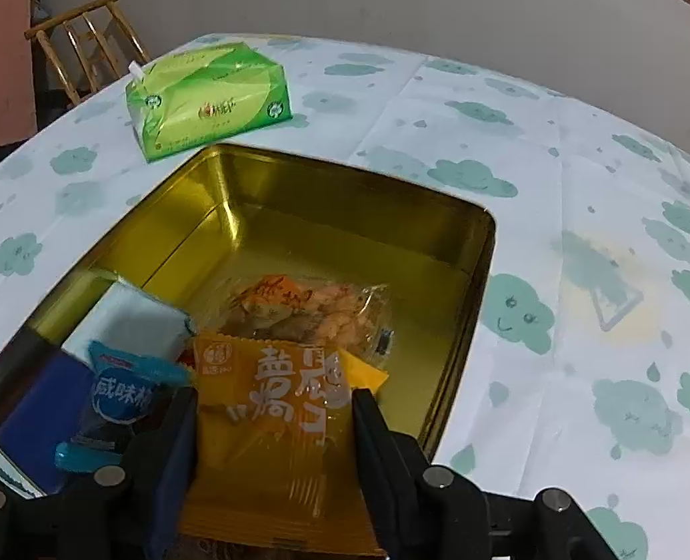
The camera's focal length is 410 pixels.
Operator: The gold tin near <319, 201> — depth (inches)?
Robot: 9.4 in
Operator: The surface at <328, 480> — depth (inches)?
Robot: 3.8 in
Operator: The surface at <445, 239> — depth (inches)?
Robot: 8.7 in
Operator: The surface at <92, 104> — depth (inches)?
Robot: 16.4 in
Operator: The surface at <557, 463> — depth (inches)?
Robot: 6.4 in
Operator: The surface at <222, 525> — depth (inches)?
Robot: 3.6 in
